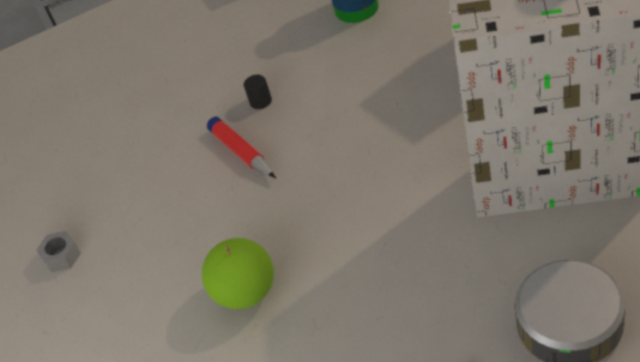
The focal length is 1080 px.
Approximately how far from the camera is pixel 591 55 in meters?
0.81

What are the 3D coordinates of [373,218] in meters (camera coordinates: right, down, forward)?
(0.048, 0.034, 0.972)

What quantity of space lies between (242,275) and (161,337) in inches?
3.91

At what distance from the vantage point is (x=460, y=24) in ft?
2.64

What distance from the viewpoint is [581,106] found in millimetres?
846

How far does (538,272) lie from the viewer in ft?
2.81

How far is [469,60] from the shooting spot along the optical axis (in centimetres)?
80.8

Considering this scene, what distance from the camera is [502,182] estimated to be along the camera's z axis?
0.91 m

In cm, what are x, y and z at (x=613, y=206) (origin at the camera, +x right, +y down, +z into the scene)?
(25.5, 2.2, 92.9)

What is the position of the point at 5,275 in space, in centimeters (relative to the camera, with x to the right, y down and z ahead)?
(-29.2, 8.8, 101.2)

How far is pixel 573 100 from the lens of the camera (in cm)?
84.1

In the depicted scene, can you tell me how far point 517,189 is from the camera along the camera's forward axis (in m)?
0.92

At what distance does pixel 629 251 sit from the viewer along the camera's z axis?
89.6 cm
